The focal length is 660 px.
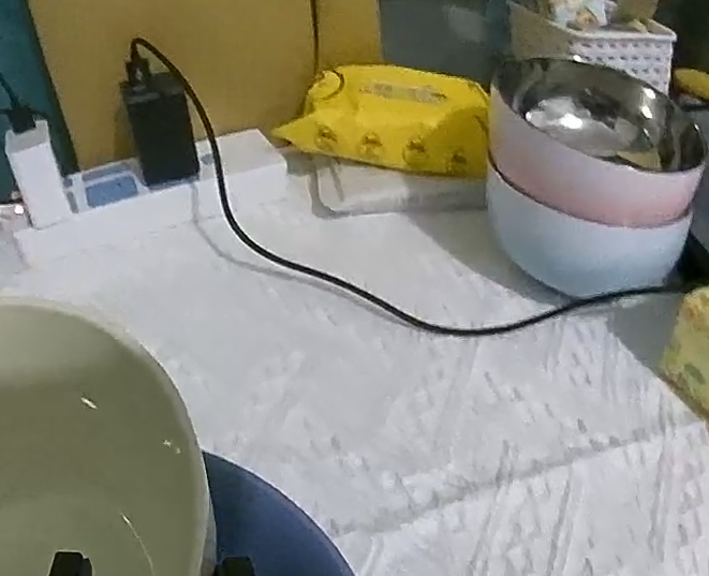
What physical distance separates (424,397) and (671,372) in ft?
0.424

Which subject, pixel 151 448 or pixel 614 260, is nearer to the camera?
pixel 151 448

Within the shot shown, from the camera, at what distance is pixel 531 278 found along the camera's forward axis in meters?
0.374

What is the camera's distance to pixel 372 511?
251 mm

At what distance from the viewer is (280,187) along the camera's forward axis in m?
0.439

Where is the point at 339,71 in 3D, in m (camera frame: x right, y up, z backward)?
(-0.003, 0.151, -0.449)

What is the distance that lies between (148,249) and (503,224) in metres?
0.214

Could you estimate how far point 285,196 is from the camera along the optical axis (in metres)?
0.442

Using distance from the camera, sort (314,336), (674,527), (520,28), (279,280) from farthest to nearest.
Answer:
(520,28)
(279,280)
(314,336)
(674,527)

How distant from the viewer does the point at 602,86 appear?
34.0cm

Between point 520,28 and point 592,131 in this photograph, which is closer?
point 592,131

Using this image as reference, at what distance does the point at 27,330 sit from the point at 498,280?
279 millimetres

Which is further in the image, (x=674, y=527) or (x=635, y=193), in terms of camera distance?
(x=635, y=193)

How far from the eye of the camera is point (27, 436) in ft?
0.499

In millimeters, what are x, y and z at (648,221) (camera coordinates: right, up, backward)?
(143, 36, -295)

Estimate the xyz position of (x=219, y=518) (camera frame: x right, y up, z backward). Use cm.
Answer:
(-3.3, -5.8, -15.8)

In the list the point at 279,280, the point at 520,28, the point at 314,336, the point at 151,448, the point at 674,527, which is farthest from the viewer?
the point at 520,28

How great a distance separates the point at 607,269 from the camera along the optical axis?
0.313 m

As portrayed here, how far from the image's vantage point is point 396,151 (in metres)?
0.420

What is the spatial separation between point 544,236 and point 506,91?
76 mm

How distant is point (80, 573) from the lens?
98 mm

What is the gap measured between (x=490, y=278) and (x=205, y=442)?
0.186m

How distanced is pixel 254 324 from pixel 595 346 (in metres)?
0.180
